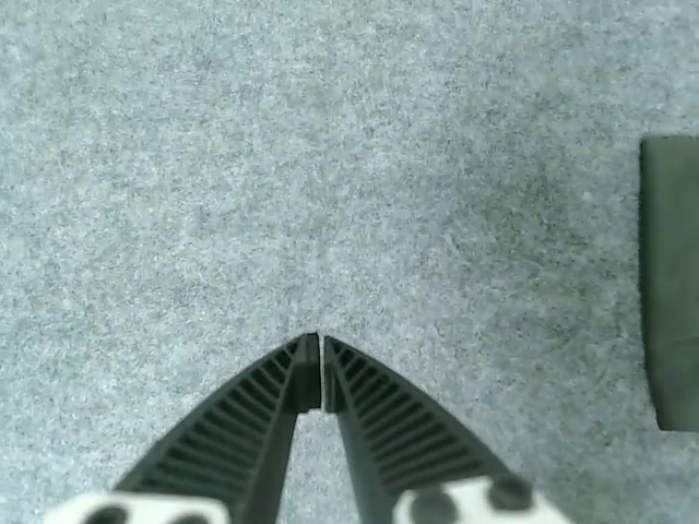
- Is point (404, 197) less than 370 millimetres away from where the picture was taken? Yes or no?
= yes
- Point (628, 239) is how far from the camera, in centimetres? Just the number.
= 28.0
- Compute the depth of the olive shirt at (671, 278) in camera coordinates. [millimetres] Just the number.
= 277
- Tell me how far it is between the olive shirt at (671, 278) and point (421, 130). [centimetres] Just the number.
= 16.4
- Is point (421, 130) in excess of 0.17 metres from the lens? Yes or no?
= yes
